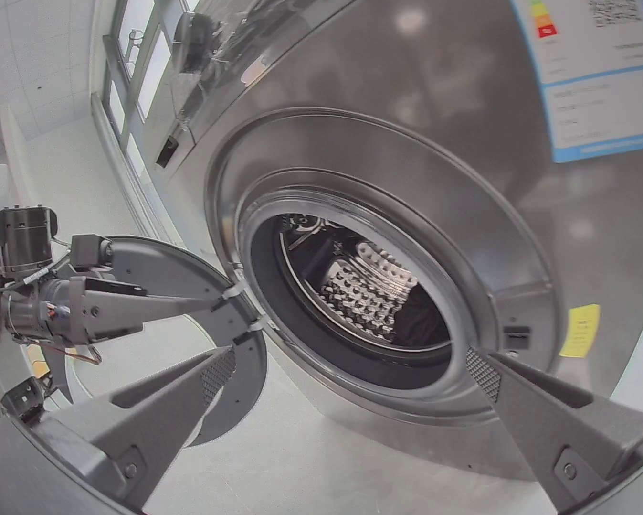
For this image, determine the depth of the surface at x=119, y=207. (in mm)

2660

Is it more than 300 mm from the camera to the surface at x=481, y=274? True or false?

False.

Depth of the surface at x=312, y=170 from the viewer, in mm?

192

I'd like the distance from the camera to the surface at x=469, y=11. (in mm)

65

Is the separation between the surface at x=324, y=416 and the camera under 1000 mm? True or false?

True.

i need the depth for the surface at x=542, y=114
(in mm)

74

Looking at this photo, what's the depth of the surface at x=436, y=273, in mm?

171

